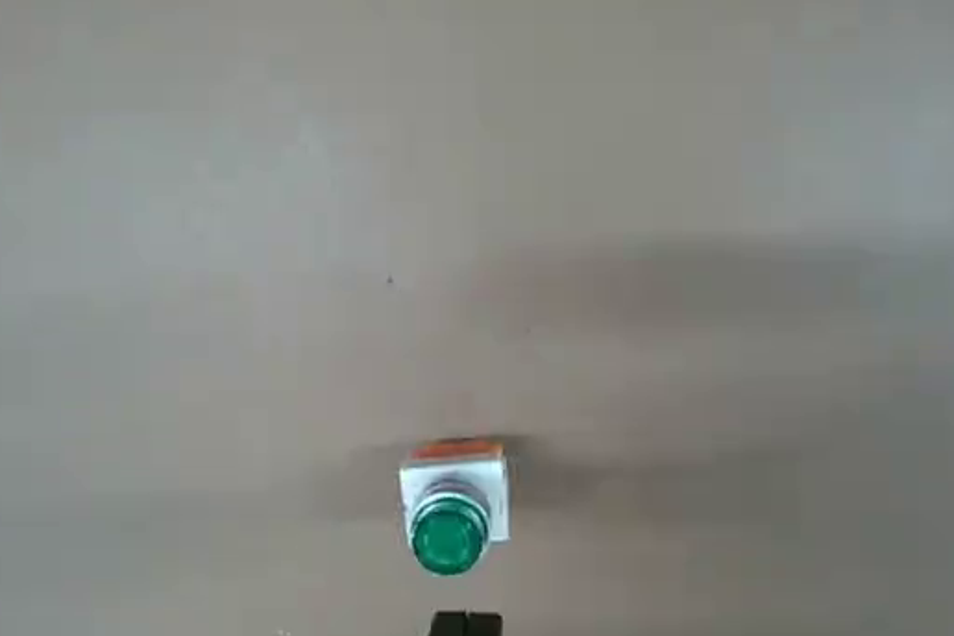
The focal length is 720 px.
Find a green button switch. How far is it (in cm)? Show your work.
Location: (450, 529)
Endpoints: (449, 494), (449, 574)
Size in pixels = 574 - 494 = 80 px
Physical size ≈ 2.4 cm
Depth = focal length × physical size / size in pixels = 720 × 2.4 / 80 = 21.6 cm
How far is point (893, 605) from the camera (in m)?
0.31
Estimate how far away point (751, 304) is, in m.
0.28
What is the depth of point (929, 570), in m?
0.30
